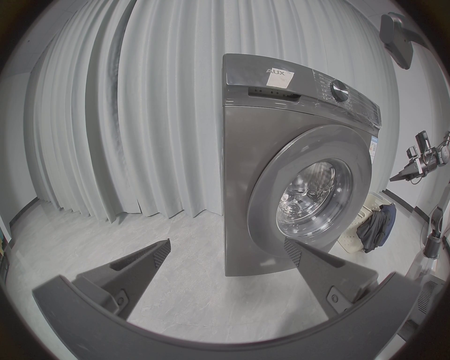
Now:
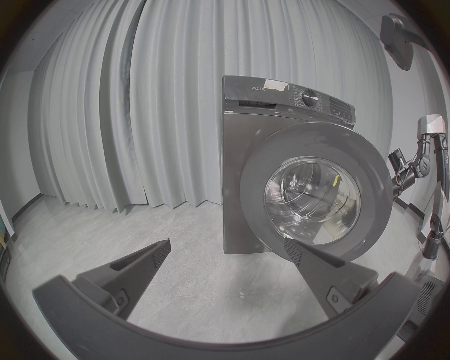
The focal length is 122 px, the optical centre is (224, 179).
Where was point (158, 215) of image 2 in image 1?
[152, 226]
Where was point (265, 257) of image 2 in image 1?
[273, 278]
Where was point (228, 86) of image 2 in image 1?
[232, 67]
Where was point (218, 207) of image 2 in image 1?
[218, 218]
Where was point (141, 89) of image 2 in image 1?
[131, 85]
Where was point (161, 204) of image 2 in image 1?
[155, 213]
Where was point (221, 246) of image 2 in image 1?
[222, 265]
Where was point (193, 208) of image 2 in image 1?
[191, 218]
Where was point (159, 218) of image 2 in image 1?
[153, 229]
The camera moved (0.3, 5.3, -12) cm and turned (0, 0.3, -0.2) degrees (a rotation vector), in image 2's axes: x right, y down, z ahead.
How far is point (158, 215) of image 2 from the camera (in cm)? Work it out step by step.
Match in image 1: (152, 226)
Lens distortion: too large to triangulate
Depth by eye ~ 94.0 cm
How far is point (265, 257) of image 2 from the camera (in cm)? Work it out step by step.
Match in image 1: (273, 278)
Lens distortion: too large to triangulate
Depth by eye ~ 61.3 cm
